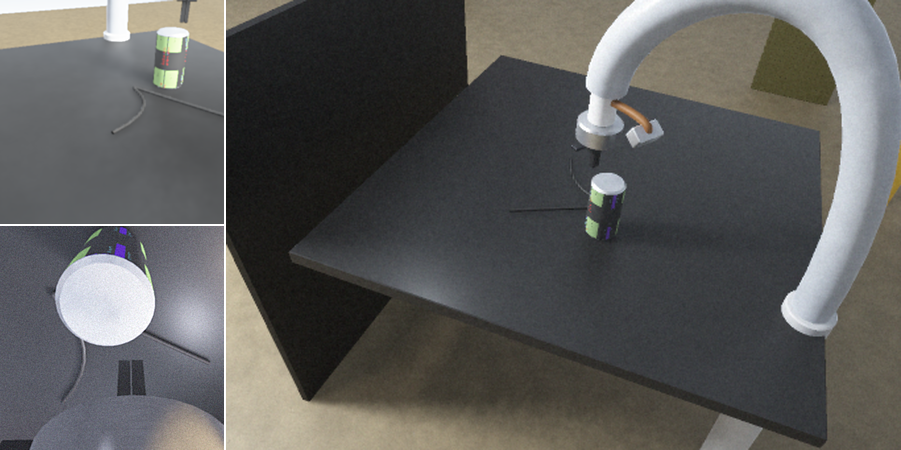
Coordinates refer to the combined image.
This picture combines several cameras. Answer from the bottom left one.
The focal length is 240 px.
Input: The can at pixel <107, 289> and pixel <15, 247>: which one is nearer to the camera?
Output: Pretty sure it's the can at pixel <107, 289>.
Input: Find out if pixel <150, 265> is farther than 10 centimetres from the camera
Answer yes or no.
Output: yes
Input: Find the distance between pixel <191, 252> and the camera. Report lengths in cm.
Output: 24.8 centimetres from the camera.
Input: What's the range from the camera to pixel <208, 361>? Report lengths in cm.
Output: Estimated at 31.9 centimetres.
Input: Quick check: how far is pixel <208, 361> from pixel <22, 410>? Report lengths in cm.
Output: My estimate is 30.6 centimetres.
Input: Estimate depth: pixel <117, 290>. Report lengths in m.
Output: I'd say 0.148 metres.
